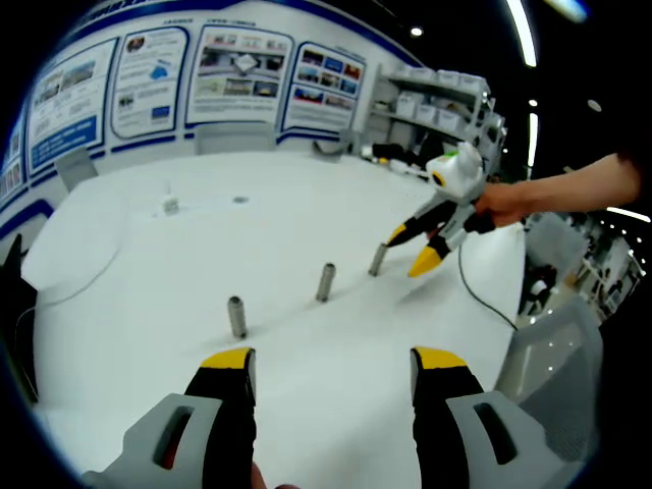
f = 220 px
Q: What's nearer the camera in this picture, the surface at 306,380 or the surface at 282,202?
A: The surface at 306,380 is closest.
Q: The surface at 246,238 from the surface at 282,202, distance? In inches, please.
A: The distance is about 7.1 inches.
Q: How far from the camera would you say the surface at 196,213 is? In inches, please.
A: Depth: 15.3 inches.
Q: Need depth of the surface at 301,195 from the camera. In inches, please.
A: 22.3 inches, roughly.
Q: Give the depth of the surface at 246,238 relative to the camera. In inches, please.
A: Around 13.9 inches.
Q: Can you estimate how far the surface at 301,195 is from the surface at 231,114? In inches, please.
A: ~69.1 inches
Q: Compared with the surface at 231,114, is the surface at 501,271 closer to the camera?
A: yes
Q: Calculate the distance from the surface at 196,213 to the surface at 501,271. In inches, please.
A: About 30.5 inches, straight-line.
